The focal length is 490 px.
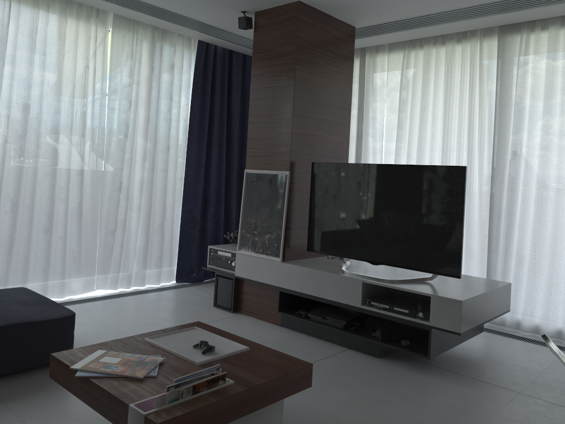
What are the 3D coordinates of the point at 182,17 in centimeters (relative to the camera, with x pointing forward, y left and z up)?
(431, 90, 175)

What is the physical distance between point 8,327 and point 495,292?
292 cm

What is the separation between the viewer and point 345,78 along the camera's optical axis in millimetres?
4291

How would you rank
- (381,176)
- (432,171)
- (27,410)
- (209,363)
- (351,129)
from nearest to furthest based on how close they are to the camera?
(209,363) < (27,410) < (432,171) < (381,176) < (351,129)

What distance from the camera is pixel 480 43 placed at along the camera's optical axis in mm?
4273

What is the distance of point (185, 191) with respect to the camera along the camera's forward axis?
518 centimetres

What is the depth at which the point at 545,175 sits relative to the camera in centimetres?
396

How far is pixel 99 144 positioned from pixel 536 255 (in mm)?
3832

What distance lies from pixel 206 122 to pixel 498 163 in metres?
2.91

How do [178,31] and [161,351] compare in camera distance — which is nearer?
[161,351]

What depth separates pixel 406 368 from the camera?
320 cm

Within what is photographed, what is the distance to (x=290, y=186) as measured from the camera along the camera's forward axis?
387 cm

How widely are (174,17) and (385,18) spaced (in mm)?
1866

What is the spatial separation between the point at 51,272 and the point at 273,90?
2.43m

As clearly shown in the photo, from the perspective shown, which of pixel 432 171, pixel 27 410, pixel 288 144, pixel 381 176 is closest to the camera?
pixel 27 410

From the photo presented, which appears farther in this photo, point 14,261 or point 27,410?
point 14,261

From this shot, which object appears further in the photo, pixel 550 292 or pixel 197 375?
pixel 550 292

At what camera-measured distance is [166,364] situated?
6.99 feet

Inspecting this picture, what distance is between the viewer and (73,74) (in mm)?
4171

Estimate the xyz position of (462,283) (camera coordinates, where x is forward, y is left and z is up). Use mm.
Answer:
(3421, -1226, -484)

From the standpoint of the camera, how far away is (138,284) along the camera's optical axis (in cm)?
489

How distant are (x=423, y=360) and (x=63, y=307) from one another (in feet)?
7.60

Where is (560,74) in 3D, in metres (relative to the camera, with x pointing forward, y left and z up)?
(3.90, -2.24, 1.10)
